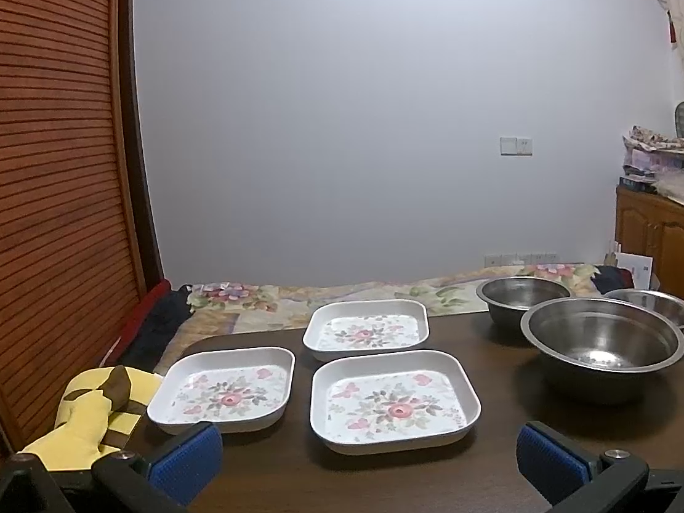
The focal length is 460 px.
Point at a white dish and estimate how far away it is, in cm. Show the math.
Pixel: (405, 399)
Opposite edges: (310, 411), (475, 393)
Size in pixels = sqrt((475 - 310)^2 + (411 - 393)^2) = 166 px
True size: about 15.0 cm
Distance = focal length * true size / size in pixels = 460 * 15.0 / 166 = 41.6 cm
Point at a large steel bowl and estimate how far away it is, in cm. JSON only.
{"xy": [665, 302], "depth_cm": 53.1}
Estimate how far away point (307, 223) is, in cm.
216.3
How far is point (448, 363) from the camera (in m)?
0.463
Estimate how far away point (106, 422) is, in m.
0.543
